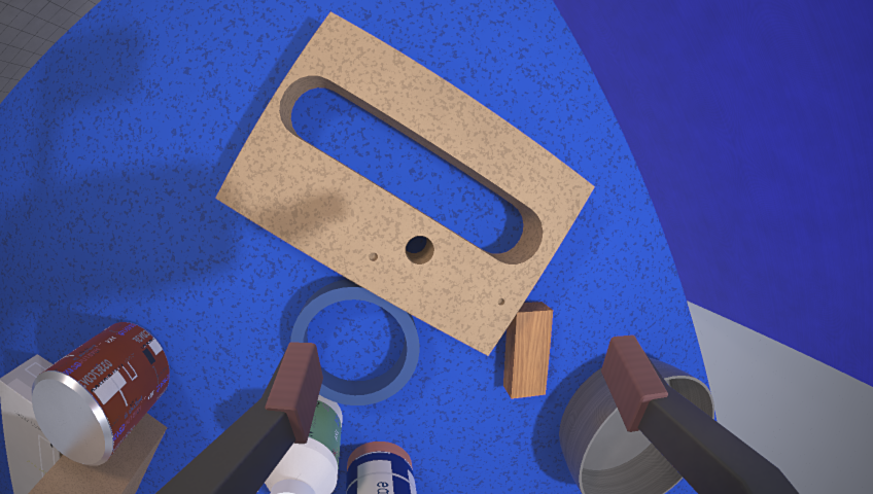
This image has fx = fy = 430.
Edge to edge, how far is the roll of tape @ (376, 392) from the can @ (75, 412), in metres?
0.12

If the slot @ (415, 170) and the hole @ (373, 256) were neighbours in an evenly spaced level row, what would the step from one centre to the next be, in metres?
0.06

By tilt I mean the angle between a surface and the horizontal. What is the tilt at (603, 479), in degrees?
81

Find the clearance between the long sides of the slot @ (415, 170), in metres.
0.04

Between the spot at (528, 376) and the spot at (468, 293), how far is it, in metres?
0.09

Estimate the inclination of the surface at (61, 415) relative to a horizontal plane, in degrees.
0

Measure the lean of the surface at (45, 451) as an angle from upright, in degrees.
90

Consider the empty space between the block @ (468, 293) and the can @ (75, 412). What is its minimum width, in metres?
0.14

